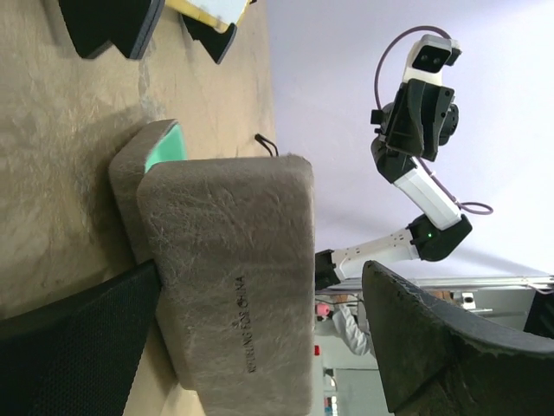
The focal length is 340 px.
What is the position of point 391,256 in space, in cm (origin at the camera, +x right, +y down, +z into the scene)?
(25.9, 10.8, 78.9)

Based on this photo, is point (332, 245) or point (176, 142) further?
point (332, 245)

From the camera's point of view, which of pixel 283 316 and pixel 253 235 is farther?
pixel 283 316

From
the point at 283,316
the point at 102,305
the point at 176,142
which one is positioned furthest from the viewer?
the point at 176,142

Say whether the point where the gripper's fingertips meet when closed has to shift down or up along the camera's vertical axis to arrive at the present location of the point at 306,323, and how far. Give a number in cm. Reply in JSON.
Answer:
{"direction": "down", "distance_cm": 2.7}

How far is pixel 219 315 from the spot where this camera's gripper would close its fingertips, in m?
0.030

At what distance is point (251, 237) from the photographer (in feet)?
0.432

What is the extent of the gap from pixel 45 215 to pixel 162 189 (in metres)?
0.040

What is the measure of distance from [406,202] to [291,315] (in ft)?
3.296

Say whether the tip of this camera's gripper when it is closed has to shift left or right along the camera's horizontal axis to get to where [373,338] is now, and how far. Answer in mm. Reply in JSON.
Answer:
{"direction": "right", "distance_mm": 44}

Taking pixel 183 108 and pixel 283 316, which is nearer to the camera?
pixel 283 316

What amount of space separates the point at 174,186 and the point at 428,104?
0.465 meters

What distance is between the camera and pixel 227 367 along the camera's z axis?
0.169 m

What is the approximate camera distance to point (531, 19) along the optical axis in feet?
2.761

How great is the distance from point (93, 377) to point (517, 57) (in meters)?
1.129

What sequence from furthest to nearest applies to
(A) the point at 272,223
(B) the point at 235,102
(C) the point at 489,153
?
(C) the point at 489,153 → (B) the point at 235,102 → (A) the point at 272,223

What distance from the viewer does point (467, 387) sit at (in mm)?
69

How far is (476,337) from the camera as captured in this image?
71 mm

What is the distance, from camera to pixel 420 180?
2.094 ft

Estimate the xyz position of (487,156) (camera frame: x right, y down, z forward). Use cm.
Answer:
(60.9, -16.1, 98.4)

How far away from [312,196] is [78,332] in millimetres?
84

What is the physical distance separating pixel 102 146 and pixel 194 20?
14.5 cm

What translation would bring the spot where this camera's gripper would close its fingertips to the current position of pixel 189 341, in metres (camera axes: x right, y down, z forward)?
(-0.036, 0.037, 0.012)

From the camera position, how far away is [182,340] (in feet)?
0.531

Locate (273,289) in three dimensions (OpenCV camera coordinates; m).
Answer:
(-0.004, 0.033, 0.144)

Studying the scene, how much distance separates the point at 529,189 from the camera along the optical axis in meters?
1.010

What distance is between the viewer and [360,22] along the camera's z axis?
888mm
